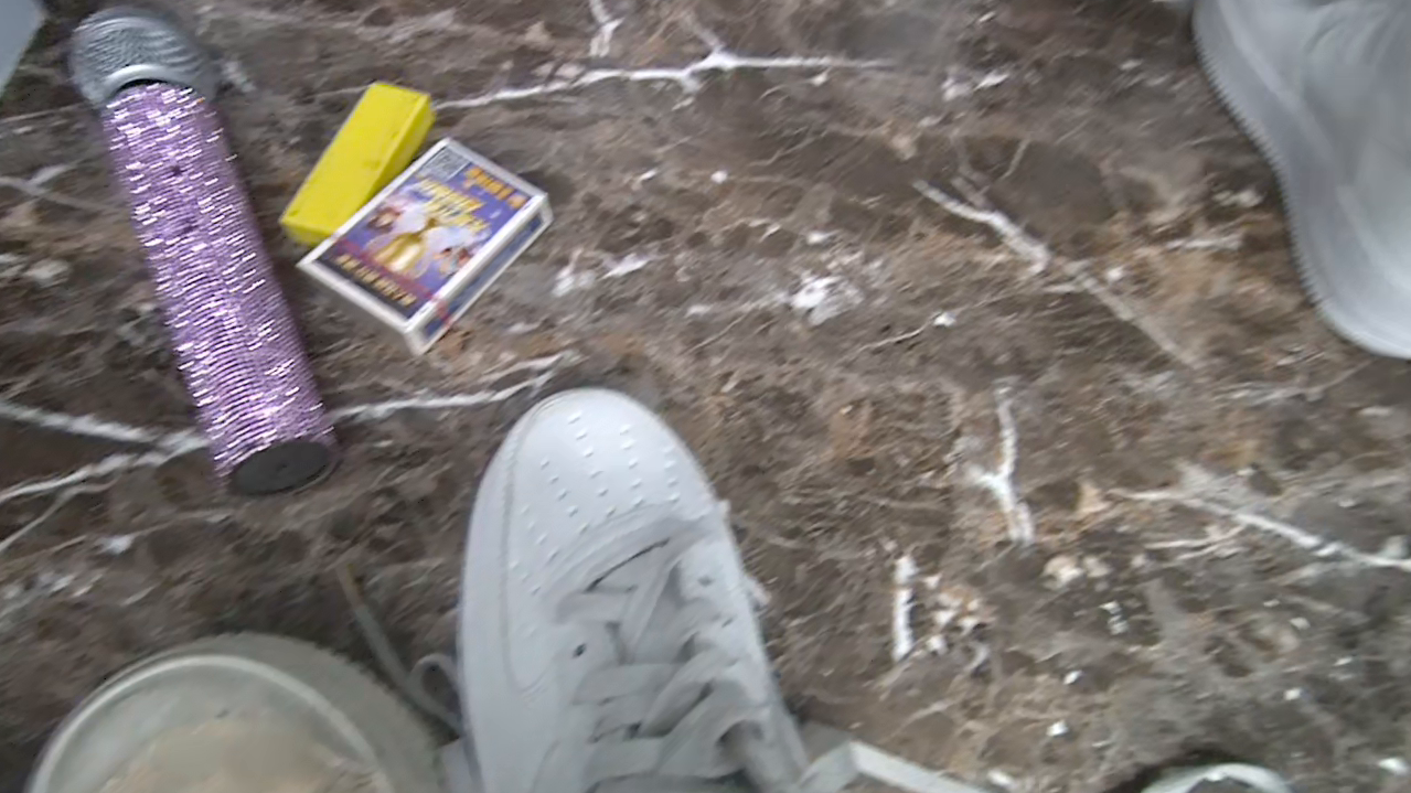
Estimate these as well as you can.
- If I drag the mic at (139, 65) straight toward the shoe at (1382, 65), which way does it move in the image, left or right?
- right
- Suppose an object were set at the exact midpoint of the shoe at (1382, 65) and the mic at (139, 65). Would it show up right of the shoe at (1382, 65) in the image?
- no
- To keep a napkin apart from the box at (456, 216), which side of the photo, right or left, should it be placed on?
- right
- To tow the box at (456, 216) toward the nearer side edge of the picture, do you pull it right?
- no
